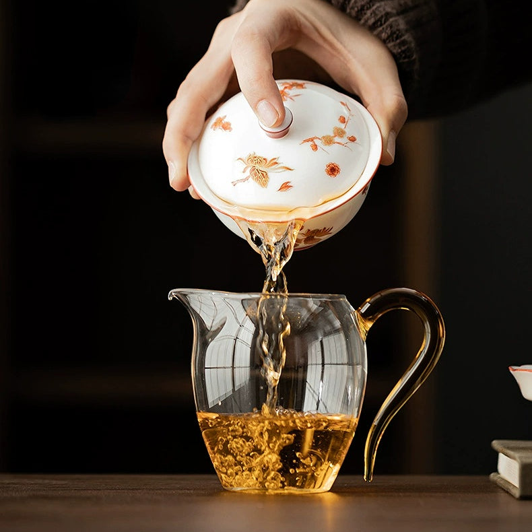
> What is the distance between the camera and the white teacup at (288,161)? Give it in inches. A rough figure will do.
25 inches
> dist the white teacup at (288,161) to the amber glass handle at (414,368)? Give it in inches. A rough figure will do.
5 inches
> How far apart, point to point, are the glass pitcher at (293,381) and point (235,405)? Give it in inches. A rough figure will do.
1 inch
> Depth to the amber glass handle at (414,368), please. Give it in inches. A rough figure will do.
25 inches
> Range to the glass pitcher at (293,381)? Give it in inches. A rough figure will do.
24 inches
